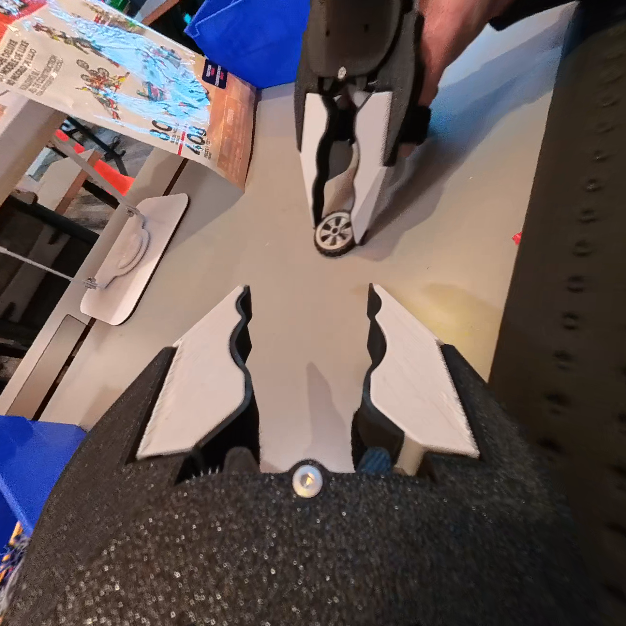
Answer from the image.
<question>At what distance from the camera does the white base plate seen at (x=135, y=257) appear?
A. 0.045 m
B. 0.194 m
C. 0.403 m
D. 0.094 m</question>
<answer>C</answer>
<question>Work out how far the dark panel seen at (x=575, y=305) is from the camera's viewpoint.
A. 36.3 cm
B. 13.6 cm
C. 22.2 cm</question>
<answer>B</answer>
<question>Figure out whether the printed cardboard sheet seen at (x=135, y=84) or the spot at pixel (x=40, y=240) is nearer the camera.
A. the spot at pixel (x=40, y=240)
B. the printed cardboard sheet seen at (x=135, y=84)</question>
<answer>B</answer>
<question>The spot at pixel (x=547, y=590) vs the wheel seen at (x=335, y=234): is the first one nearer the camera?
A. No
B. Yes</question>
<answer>B</answer>
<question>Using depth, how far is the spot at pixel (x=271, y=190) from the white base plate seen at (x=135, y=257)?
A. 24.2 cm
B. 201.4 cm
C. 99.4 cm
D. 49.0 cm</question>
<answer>A</answer>
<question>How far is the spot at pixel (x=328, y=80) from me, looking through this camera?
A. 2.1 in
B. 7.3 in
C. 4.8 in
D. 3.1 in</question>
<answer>B</answer>
